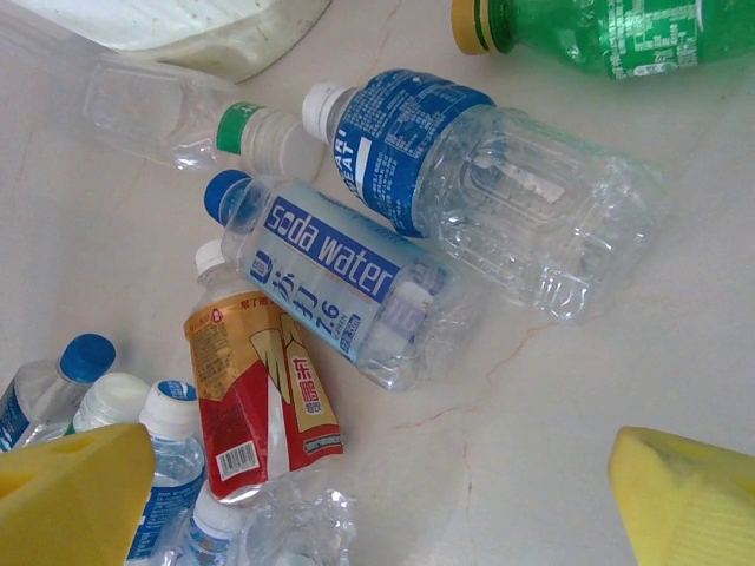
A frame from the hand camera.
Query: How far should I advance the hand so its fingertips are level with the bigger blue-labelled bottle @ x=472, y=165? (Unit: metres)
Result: 0.097 metres
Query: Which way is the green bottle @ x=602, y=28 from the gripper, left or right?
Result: right
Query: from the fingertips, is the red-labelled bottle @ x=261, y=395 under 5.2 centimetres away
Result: no
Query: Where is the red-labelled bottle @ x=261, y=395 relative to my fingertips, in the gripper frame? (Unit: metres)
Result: left by 0.054 metres, down by 0.067 metres, forward by 0.095 metres
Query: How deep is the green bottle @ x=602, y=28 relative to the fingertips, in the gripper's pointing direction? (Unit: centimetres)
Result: 11.5 centimetres
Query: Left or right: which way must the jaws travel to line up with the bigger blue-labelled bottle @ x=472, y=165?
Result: right
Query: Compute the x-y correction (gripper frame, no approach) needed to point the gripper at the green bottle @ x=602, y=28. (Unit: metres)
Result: right by 0.077 metres, up by 0.080 metres
